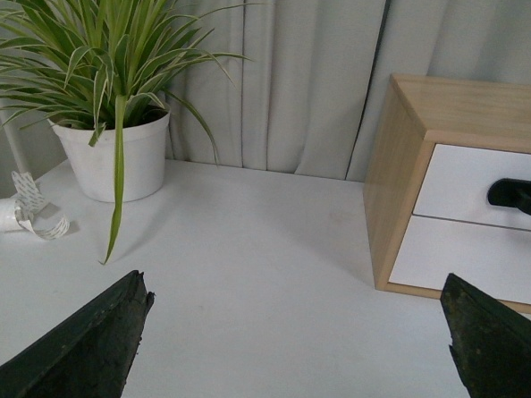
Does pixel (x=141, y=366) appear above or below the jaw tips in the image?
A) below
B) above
A
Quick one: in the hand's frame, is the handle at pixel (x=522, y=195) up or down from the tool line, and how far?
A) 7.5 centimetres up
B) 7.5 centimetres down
B
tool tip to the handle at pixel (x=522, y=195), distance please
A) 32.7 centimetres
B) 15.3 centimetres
A
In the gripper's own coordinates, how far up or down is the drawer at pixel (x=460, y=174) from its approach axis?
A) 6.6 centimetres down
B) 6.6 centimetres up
A
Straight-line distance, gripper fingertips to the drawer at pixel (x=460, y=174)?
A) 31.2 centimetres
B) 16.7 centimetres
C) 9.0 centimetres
A
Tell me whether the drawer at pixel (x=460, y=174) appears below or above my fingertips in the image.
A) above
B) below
A
